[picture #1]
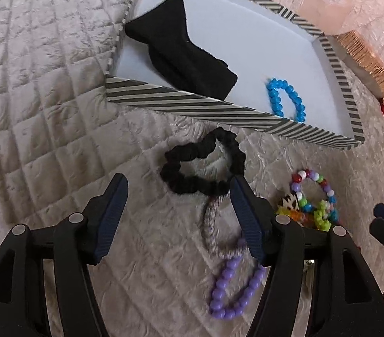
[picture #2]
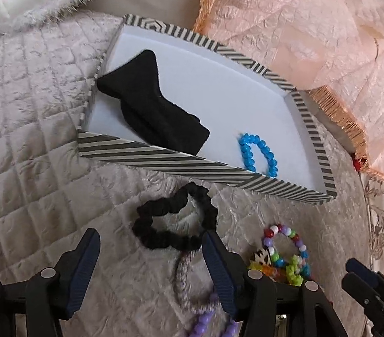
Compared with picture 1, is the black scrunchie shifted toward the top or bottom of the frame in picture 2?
bottom
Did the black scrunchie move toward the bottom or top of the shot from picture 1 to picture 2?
bottom
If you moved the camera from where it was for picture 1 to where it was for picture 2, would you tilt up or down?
up
